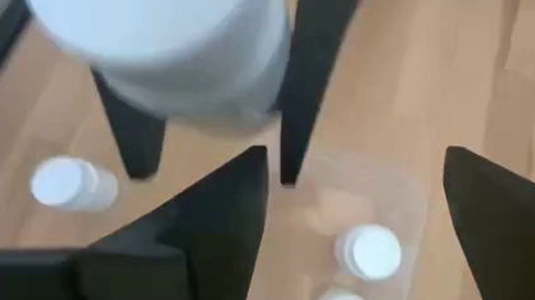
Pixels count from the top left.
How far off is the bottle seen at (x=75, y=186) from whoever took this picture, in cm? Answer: Along the camera's viewing axis, the bottle seen at (x=75, y=186) is 30.4 centimeters out.
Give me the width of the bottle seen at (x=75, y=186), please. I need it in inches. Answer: The estimated width of the bottle seen at (x=75, y=186) is 1.6 inches.
